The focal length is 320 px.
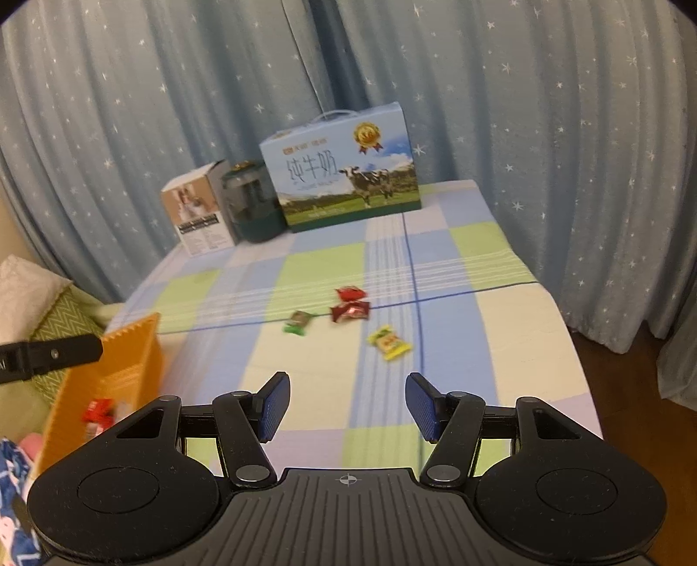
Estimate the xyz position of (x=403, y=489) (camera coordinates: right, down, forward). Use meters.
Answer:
(0.010, 0.035, 0.053)

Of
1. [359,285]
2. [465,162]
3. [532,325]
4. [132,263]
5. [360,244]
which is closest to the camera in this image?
[532,325]

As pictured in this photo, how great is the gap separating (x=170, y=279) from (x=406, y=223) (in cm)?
53.1

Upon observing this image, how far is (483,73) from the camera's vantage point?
570 millimetres

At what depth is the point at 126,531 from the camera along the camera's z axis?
34 mm

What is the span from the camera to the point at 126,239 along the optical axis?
990 mm

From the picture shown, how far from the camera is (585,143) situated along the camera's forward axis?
0.657 m

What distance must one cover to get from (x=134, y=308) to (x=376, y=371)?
57.6 cm

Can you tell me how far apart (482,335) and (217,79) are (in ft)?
2.761

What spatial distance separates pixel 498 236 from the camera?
48.1 cm

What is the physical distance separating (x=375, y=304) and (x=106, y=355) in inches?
18.07

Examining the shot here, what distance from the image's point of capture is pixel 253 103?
73.6 cm

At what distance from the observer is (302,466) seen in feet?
0.928

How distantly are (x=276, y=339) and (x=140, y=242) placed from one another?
893 mm

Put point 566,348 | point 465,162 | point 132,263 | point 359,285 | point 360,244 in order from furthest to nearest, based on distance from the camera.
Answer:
point 132,263 > point 465,162 > point 360,244 > point 359,285 > point 566,348

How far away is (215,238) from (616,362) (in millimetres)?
1449

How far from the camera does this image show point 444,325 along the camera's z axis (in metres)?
0.376

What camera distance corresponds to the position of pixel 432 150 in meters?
0.717

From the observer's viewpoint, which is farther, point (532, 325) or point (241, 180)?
point (241, 180)

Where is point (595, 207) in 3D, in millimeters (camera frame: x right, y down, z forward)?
(775, -297, 778)

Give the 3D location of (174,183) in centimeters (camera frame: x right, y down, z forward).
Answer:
(-40.0, -26.9, 63.6)

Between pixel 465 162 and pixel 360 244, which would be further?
pixel 465 162

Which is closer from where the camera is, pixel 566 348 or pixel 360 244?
pixel 566 348
